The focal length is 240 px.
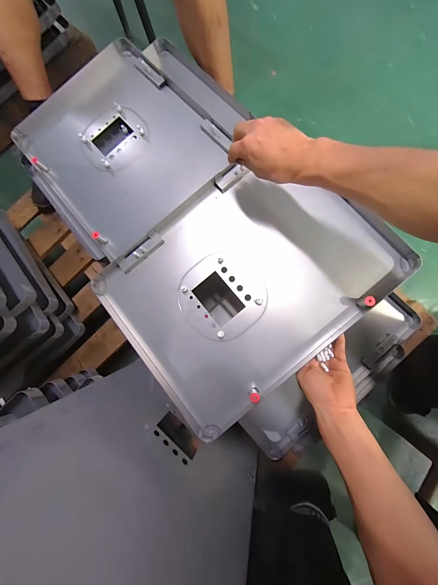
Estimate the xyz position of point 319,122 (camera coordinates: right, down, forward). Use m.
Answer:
(0.334, -0.565, 0.795)

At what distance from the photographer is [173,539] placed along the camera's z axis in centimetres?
32.9

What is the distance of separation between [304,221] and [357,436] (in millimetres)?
344

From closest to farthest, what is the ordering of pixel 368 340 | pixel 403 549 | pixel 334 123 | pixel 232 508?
1. pixel 403 549
2. pixel 232 508
3. pixel 368 340
4. pixel 334 123

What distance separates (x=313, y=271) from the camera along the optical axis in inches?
16.89

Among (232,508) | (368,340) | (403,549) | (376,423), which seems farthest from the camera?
(376,423)

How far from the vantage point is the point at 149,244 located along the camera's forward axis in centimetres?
44.8

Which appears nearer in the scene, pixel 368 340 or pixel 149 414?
pixel 149 414

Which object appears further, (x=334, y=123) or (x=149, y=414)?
(x=334, y=123)

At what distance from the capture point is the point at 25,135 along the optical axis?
1.825 feet

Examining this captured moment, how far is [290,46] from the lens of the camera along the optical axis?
2.733ft

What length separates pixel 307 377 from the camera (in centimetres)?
38.1

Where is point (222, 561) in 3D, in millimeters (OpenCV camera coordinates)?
(5, 360, 321)

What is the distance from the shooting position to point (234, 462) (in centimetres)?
47.1

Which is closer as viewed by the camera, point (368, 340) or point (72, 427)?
point (72, 427)

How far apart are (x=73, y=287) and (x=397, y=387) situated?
94.3cm

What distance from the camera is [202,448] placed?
448 millimetres

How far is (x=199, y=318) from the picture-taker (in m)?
0.43

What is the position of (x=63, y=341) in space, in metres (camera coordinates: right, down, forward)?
(-0.414, 0.131, 0.636)

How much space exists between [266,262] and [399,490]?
0.36m

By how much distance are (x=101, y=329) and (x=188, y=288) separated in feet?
1.18

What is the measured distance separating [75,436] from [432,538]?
427 mm

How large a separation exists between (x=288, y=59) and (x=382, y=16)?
1.374 feet
